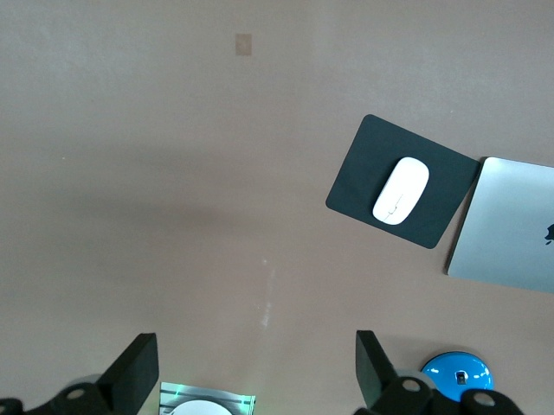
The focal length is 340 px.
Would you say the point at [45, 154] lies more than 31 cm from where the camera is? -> yep
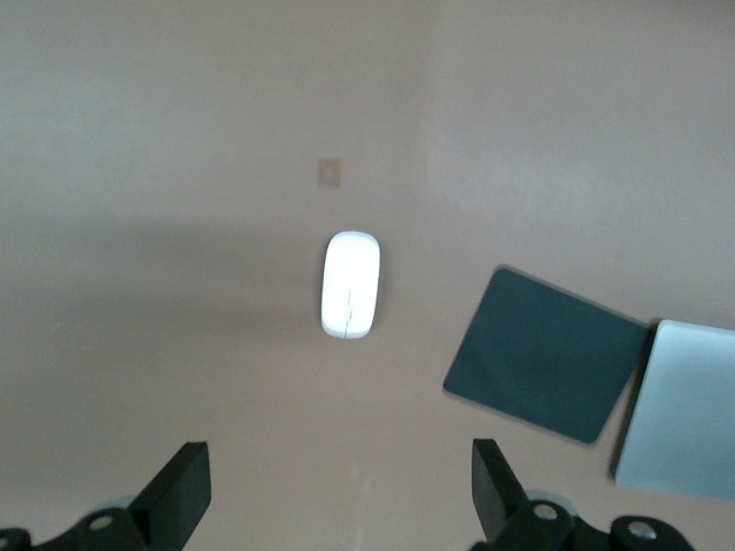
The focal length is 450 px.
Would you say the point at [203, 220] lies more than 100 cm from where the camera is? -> nope
